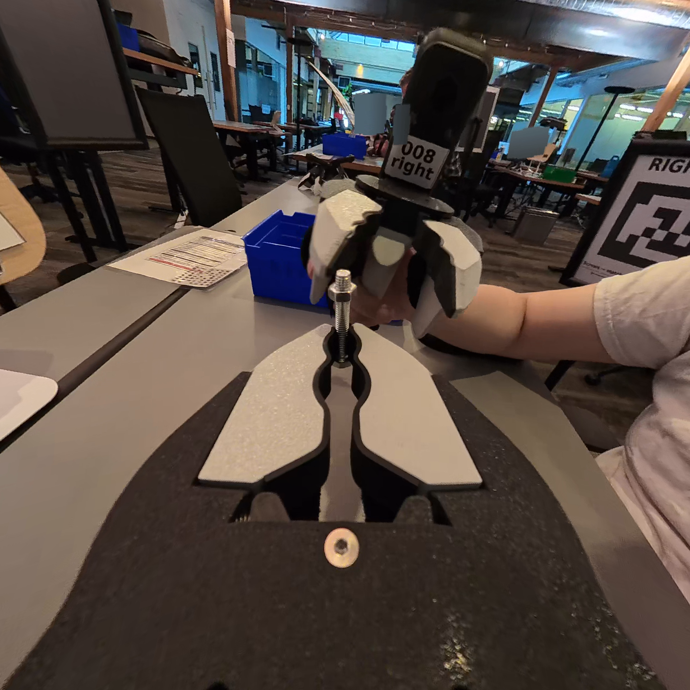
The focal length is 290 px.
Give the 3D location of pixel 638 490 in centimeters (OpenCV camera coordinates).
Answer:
(31.3, 15.4, 30.8)

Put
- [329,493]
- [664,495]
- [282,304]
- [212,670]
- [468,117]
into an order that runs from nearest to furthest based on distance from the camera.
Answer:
[212,670] → [468,117] → [329,493] → [664,495] → [282,304]

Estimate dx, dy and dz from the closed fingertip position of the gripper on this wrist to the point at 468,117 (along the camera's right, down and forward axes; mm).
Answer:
(79, -135, 37)

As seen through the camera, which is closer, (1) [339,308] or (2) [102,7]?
(1) [339,308]

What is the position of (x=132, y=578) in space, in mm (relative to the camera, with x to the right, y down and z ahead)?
(-35, 39, 48)

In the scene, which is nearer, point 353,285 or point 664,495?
point 353,285

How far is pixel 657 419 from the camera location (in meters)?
0.32

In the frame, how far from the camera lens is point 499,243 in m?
3.53

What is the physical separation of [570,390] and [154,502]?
1.94 m

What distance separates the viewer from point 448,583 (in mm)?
45

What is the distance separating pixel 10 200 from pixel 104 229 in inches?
97.26

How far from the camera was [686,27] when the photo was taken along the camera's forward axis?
3.85 metres

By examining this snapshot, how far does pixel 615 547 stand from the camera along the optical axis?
0.827ft

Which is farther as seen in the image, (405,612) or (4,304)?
(4,304)

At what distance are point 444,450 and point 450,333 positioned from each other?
0.34 meters

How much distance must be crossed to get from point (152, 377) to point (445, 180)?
2.20 m

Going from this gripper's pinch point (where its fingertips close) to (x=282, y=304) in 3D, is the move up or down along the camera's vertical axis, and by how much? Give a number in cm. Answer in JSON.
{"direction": "up", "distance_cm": 6.4}

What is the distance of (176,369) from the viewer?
1.145ft

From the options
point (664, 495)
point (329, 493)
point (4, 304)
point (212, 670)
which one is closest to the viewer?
point (212, 670)

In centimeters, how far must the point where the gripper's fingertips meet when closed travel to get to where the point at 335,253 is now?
3.9

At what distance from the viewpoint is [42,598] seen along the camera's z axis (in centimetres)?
18.2

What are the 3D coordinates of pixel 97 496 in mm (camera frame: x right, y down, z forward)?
(-197, 121, 231)

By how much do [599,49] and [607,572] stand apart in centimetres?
715.7

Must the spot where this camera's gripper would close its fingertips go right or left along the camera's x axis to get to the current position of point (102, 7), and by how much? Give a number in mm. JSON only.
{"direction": "left", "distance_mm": 511}

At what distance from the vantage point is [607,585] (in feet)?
0.75

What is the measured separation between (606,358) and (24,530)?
0.58m

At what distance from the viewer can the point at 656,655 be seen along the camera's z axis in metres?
0.20
